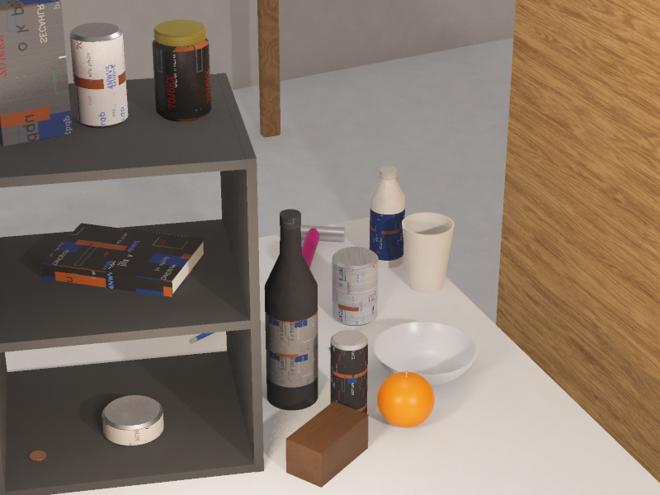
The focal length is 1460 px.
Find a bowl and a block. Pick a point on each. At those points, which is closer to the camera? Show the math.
Bowl: pixel (426, 350), depth ~ 225.9 cm
Block: pixel (327, 444), depth ~ 195.4 cm
Compare the depths: 195.4 < 225.9
Closer to the camera: block
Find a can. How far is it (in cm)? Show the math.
Position in the image: (133, 421)
Edges: (102, 420), (162, 420)
Size in the image = 162 - 102 = 60 px
Real size ~ 8.3 cm
Distance from the camera = focal length * real size / size in the image = 1460 * 8.3 / 60 = 202.0 cm
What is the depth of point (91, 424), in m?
2.071
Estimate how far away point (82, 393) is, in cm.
214.3
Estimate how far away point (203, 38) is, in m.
1.852
